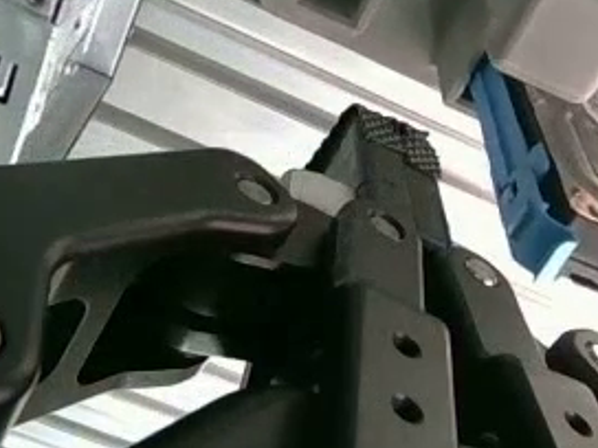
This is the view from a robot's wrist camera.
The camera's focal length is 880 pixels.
proximity winner the point at (344, 387) vs the point at (524, 64): The point at (344, 387).
nearest pick (the point at (445, 29), the point at (27, 352)): The point at (27, 352).
the point at (80, 433) depth value: 505 millimeters.
depth reading for the point at (330, 446): 78 millimeters.
camera depth of the point at (106, 198): 96 millimeters.
